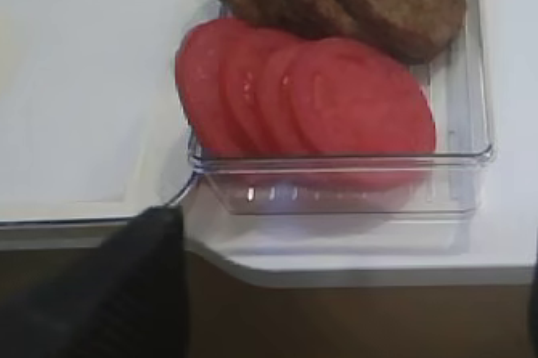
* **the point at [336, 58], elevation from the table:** 0.041 m
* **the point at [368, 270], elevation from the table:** 0.000 m
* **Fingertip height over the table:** 0.205 m
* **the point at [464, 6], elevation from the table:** 0.017 m
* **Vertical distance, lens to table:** 0.314 m
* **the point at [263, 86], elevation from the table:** 0.054 m
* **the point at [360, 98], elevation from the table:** 0.033 m
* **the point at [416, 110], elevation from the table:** 0.015 m
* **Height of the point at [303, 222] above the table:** 0.000 m
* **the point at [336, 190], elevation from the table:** 0.020 m
